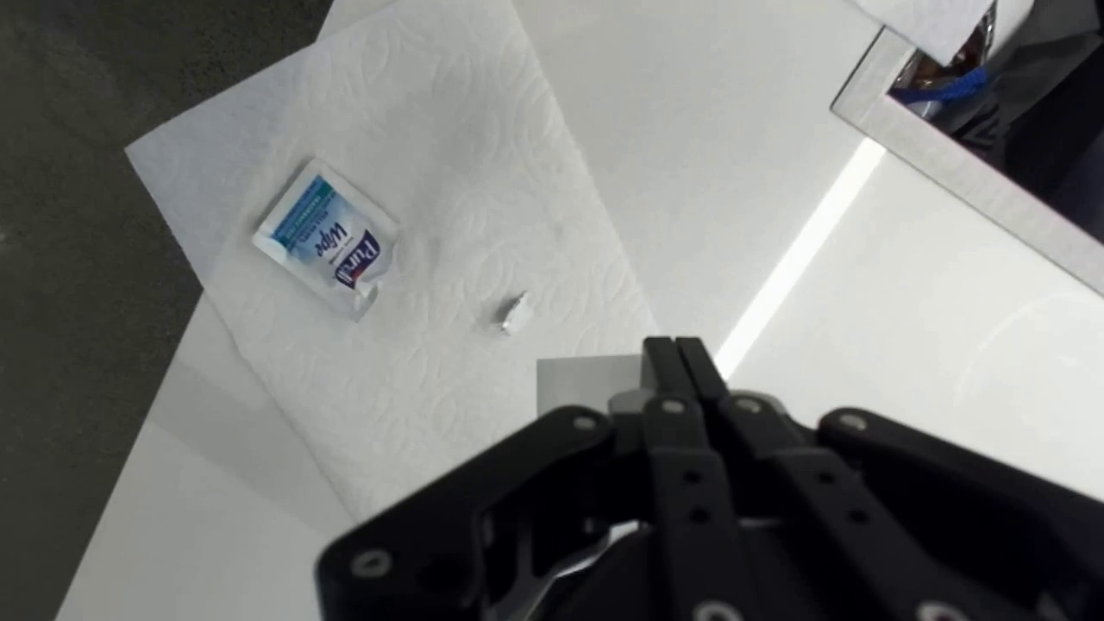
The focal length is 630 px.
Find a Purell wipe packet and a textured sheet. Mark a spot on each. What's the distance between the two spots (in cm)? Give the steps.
Purell wipe packet: pixel (332, 236), depth: about 28.0 cm
Textured sheet: pixel (439, 251), depth: about 28.8 cm
Offset across the image: about 4.6 cm
Depth offset = 28.8 - 28.0 = 0.8 cm
Distance = sqrt(offset across the image^2 + depth offset^2) = sqrt(4.6^2 + 0.8^2) = 4.7 cm
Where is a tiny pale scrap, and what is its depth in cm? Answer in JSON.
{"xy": [517, 314], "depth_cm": 29.6}
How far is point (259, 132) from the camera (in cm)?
27.0
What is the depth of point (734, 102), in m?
0.28
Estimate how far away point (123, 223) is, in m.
1.21
